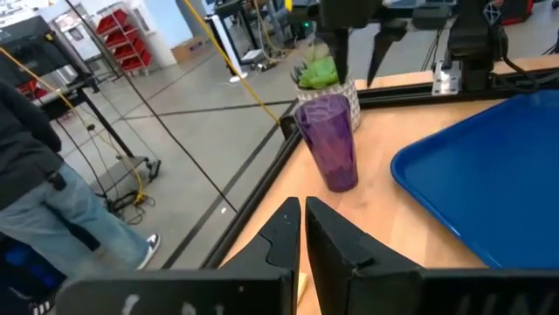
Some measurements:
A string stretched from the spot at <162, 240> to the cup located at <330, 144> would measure 2.04 m.
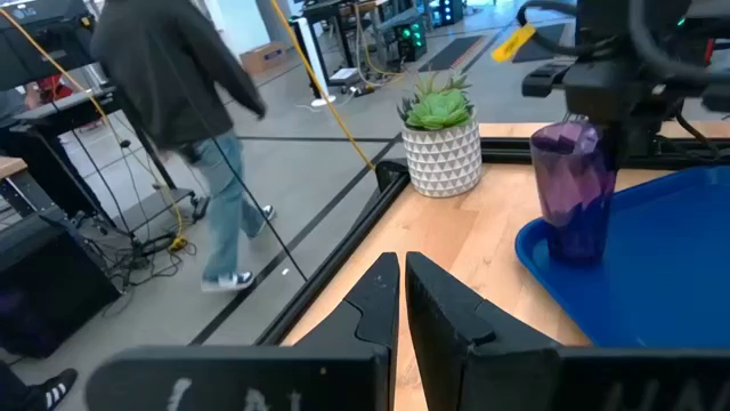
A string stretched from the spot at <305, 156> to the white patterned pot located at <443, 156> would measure 2.85 m.
